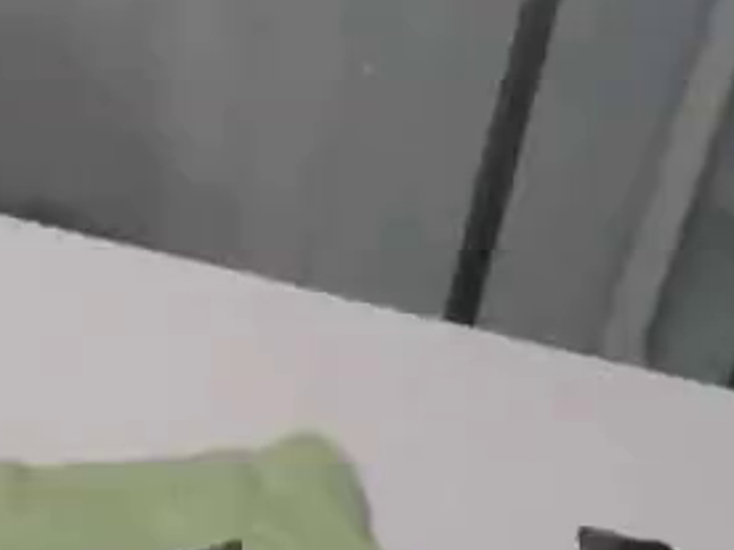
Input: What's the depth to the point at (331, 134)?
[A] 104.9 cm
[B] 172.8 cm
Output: [B] 172.8 cm
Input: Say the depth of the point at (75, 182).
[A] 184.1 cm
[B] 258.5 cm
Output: [A] 184.1 cm
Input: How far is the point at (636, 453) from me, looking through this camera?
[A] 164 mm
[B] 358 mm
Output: [B] 358 mm
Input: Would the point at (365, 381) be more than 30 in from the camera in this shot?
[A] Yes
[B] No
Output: [B] No
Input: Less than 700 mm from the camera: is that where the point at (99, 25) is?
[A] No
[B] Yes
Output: [A] No
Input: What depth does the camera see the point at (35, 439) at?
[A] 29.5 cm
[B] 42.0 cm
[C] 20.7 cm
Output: [A] 29.5 cm
